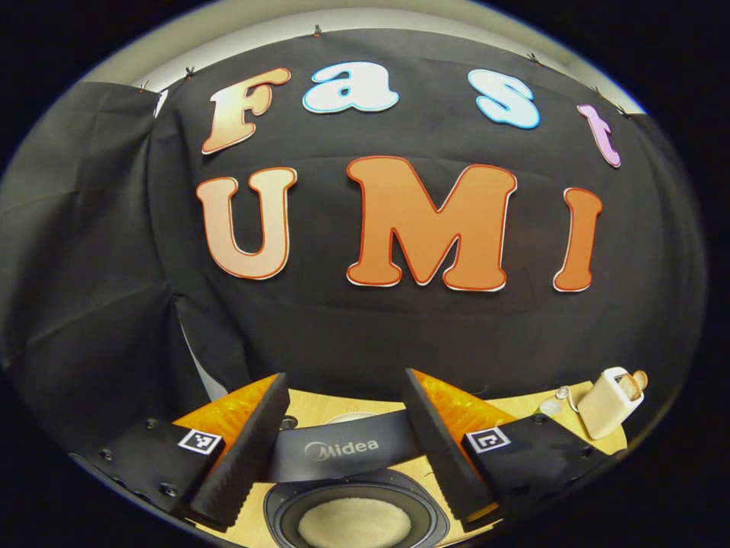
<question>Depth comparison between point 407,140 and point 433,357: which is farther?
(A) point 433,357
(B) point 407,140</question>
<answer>(A) point 433,357</answer>
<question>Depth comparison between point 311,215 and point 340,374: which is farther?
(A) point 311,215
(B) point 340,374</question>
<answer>(B) point 340,374</answer>
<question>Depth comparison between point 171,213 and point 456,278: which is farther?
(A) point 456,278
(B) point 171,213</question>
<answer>(B) point 171,213</answer>
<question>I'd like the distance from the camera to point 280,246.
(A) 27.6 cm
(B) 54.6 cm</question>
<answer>(B) 54.6 cm</answer>
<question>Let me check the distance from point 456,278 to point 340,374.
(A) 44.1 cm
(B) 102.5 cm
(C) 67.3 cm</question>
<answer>(A) 44.1 cm</answer>
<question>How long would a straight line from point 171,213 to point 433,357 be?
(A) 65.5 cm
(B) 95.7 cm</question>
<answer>(B) 95.7 cm</answer>
